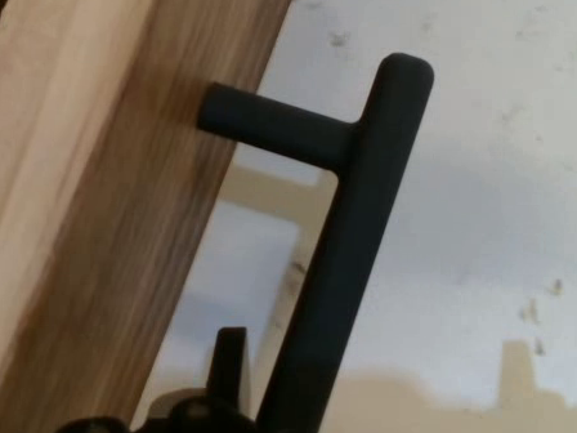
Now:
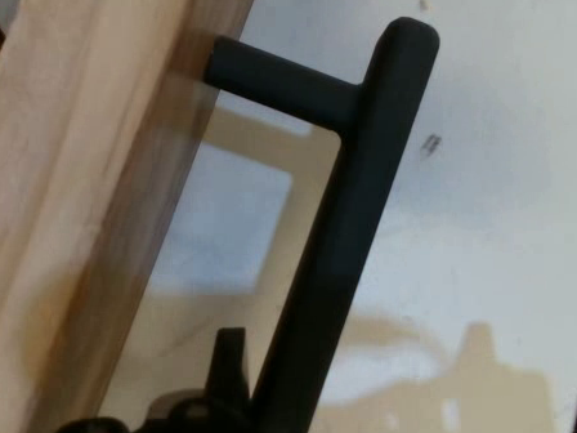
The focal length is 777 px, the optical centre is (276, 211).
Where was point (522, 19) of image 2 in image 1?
out of view
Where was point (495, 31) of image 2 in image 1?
out of view
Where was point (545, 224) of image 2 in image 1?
out of view
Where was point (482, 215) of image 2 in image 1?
out of view
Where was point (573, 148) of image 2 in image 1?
out of view
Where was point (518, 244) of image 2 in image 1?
out of view
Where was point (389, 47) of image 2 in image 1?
moved
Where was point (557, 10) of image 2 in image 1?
out of view
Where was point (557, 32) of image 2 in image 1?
out of view
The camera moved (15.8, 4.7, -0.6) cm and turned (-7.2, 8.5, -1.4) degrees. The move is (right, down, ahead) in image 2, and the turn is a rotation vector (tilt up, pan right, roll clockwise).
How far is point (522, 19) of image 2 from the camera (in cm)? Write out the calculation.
In image 1: out of view, so can't triangulate
Estimated depth ≈ 27.5 cm
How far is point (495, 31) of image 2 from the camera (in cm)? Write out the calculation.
In image 1: out of view, so can't triangulate
Estimated depth ≈ 27.4 cm
